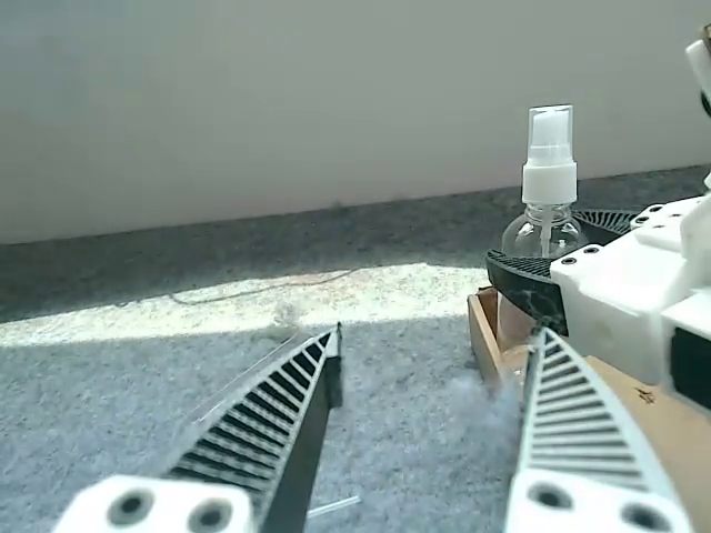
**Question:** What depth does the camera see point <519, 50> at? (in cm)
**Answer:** ~41.0 cm

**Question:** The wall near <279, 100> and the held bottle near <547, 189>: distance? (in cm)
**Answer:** ~28.0 cm

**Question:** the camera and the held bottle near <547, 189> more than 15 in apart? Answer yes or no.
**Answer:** no

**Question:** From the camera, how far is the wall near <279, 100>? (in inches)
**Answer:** ~17.0 in

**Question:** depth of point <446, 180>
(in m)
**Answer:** ~0.475 m

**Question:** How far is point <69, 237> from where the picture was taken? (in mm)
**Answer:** ~504 mm

